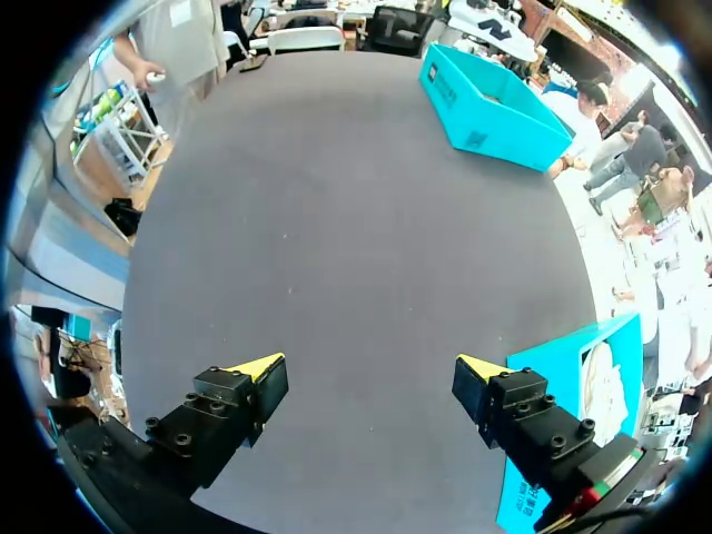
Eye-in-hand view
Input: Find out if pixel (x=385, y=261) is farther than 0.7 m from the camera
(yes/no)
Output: no
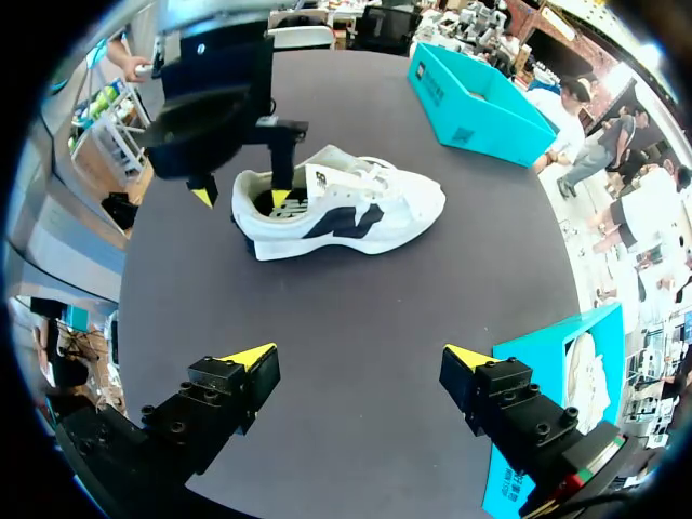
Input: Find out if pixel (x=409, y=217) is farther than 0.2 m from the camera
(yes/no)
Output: yes
